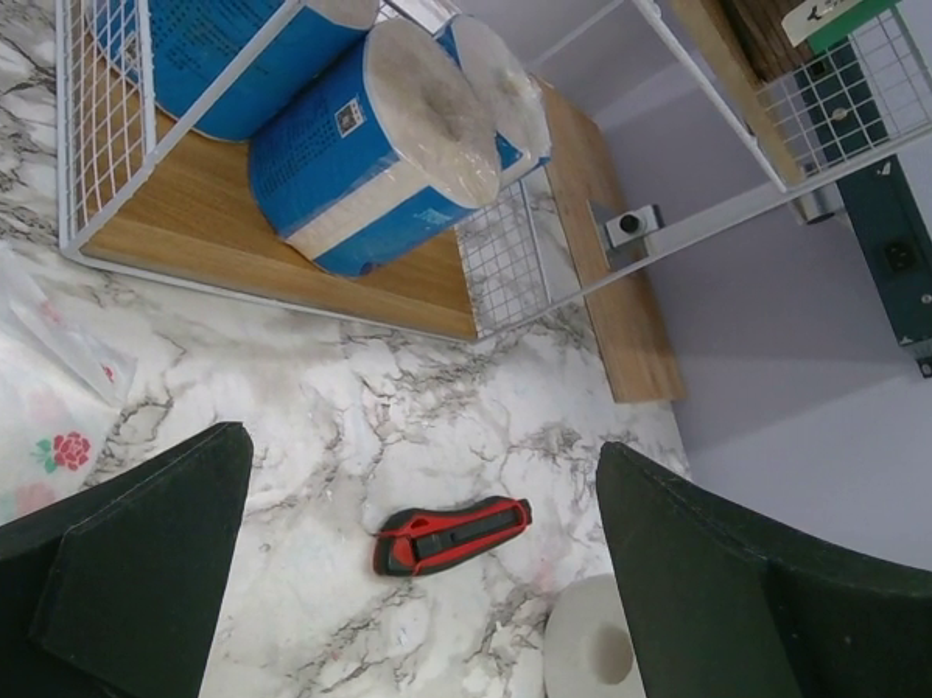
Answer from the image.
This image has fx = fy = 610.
Operator: Left or right: which direction should I push the blue roll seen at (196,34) to close its gap with the photo's centre line?
Robot: right
Operator: Cropping away the half of the image with the blue roll, which half would be kept, left or right?
Robot: right
